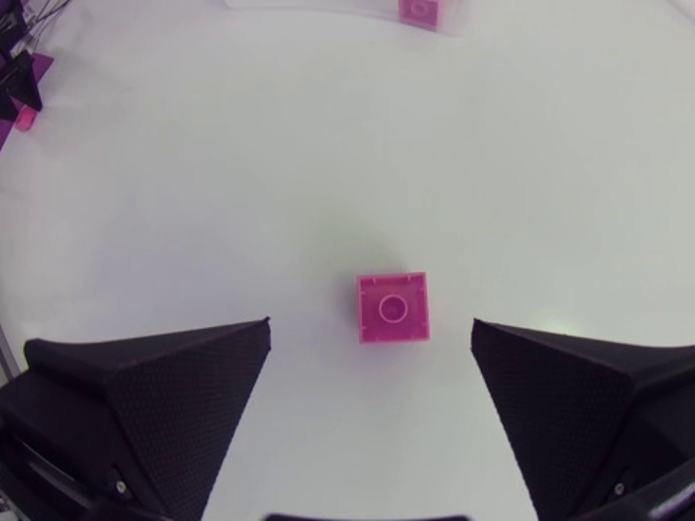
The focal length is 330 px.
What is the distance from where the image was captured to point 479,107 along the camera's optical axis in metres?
0.183

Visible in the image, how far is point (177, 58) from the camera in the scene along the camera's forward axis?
231mm

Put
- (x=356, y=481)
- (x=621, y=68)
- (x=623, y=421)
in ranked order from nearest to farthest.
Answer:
1. (x=623, y=421)
2. (x=356, y=481)
3. (x=621, y=68)

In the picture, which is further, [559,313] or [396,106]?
[396,106]

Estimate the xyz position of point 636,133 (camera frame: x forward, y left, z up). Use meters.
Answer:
(0.165, -0.219, 0.095)

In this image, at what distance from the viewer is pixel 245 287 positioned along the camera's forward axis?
0.181 metres

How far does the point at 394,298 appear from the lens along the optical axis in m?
0.151

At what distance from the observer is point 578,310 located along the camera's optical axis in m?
0.154

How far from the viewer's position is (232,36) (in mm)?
225

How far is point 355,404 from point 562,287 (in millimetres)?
132

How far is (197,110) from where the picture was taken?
0.694 feet

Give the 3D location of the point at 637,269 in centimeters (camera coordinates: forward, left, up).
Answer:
(15.1, -18.5, -0.9)

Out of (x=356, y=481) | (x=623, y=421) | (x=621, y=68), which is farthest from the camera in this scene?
(x=621, y=68)

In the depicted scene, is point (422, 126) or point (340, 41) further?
point (340, 41)

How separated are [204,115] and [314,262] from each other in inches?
5.60

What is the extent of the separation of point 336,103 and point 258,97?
0.191 feet

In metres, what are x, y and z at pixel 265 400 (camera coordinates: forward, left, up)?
(0.168, 0.046, -0.078)

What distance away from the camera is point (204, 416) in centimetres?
6.8

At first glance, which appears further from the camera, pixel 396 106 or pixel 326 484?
pixel 396 106

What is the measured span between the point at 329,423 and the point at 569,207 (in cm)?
18.7

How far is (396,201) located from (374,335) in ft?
0.245

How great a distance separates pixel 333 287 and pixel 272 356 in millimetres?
51

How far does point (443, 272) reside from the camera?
0.169 meters
